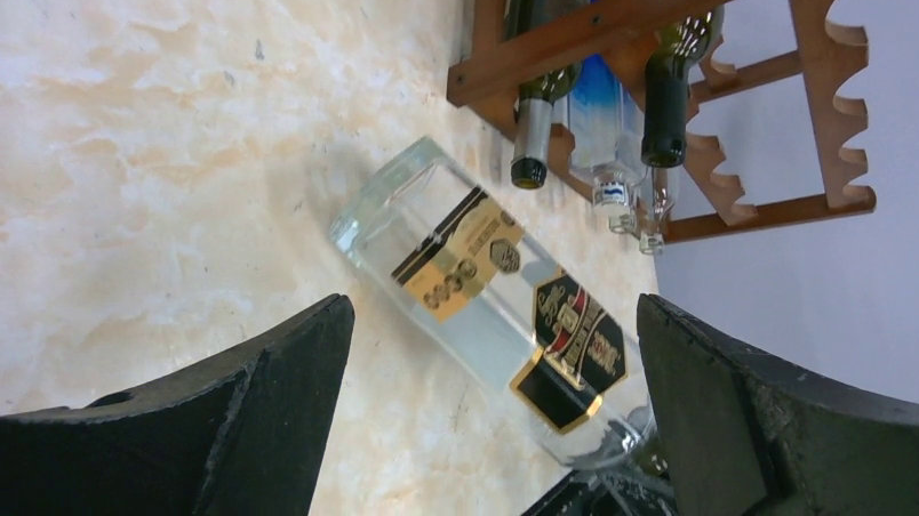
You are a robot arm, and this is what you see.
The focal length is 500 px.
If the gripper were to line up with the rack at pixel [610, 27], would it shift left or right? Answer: It's right for the rack at pixel [610, 27].
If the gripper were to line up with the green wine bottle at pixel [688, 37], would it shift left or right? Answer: It's right for the green wine bottle at pixel [688, 37].
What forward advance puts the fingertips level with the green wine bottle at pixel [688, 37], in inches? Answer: Approx. 9.5 in.
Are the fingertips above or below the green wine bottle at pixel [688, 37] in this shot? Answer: The fingertips appear below the green wine bottle at pixel [688, 37] in the shot.
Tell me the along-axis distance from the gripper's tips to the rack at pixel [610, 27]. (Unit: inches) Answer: About 8.5 in.
